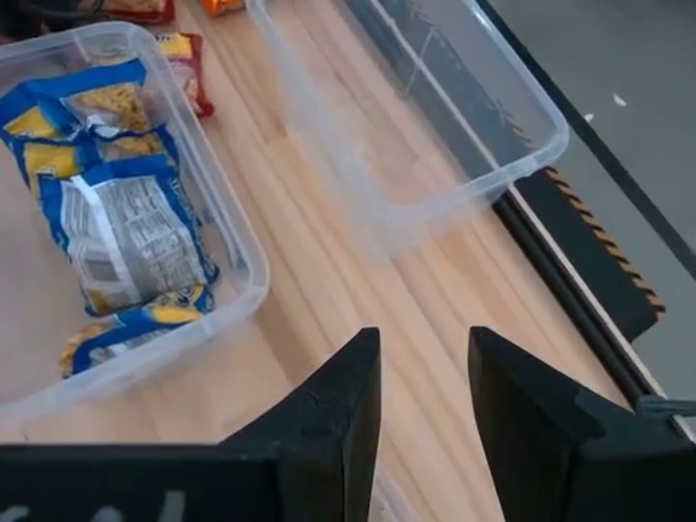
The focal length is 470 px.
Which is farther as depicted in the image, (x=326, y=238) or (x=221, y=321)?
(x=326, y=238)

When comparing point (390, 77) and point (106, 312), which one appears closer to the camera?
point (106, 312)

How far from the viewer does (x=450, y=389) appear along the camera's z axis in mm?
437

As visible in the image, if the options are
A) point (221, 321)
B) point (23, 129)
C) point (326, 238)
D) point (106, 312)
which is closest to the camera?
point (221, 321)

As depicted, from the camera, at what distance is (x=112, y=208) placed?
36.3 centimetres

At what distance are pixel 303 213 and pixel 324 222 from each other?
0.023 meters

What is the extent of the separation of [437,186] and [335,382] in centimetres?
46.4

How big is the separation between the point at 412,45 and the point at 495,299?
0.971 feet

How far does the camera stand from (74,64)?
37.9 cm

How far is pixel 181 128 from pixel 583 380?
1.403ft

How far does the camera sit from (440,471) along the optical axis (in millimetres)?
409

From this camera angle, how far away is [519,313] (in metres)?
0.471

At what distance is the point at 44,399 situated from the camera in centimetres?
26.9

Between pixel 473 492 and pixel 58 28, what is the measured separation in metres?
0.589

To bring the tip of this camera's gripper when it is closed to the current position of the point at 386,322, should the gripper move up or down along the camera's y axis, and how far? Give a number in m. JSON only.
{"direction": "down", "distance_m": 0.040}

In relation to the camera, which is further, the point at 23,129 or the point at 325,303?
the point at 325,303

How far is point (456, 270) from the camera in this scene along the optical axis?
482mm

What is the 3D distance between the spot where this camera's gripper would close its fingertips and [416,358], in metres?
0.348

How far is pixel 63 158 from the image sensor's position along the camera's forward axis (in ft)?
1.193

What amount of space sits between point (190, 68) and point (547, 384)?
56.2cm

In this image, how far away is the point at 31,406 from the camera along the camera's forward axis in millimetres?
268

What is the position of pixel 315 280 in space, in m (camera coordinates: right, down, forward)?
(-0.031, 0.019, 0.466)

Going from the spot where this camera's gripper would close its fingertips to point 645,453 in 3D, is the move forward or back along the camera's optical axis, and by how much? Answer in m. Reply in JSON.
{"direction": "back", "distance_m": 0.063}

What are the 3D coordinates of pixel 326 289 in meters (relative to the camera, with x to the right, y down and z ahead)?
(-0.019, 0.028, 0.464)

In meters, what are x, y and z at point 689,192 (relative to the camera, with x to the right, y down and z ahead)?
(1.249, -0.253, 1.622)

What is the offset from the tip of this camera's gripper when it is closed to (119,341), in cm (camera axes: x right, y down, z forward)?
(-17.1, 3.5, 22.0)

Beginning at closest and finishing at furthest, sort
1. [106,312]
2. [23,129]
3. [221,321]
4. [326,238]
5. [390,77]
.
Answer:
[221,321], [23,129], [106,312], [326,238], [390,77]
